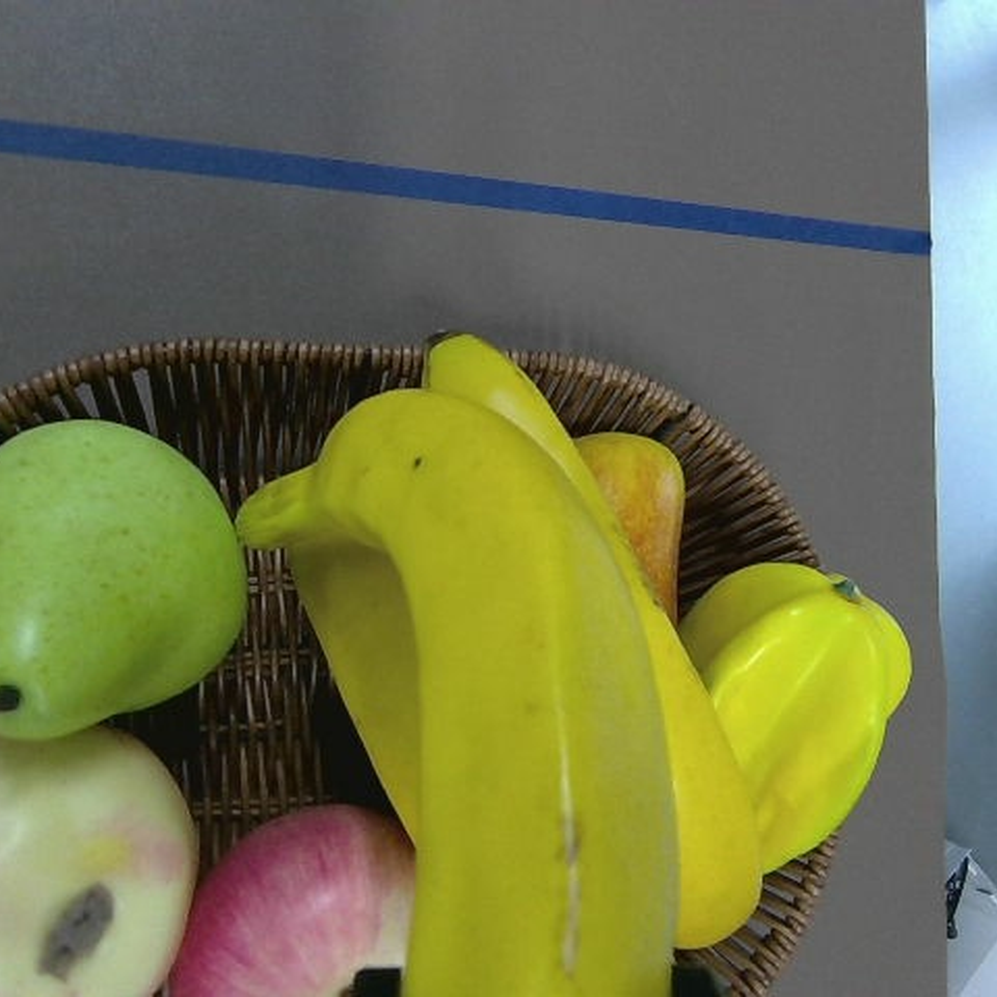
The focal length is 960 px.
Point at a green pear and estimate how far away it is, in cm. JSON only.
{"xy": [96, 561], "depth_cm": 20.9}
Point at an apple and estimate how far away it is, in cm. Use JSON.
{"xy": [3, 867], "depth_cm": 20.5}
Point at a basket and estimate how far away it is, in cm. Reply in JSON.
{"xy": [256, 742], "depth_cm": 29.4}
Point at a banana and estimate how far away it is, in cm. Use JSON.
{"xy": [464, 590], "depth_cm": 12.3}
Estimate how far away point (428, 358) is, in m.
0.26
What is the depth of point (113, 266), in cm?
29.7
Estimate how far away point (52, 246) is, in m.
0.29
